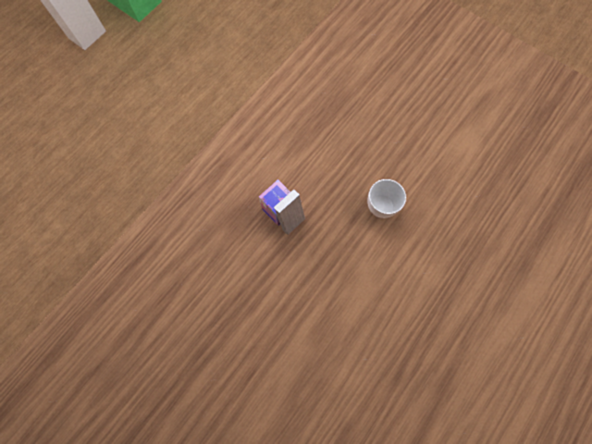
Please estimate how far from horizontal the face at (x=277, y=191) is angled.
0 degrees
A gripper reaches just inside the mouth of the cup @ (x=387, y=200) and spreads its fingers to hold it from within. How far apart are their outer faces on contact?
5.8 centimetres
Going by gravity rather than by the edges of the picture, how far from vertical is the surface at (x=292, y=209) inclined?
10 degrees
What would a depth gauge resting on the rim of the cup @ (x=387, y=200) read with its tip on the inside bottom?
4.9 centimetres
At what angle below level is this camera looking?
73 degrees
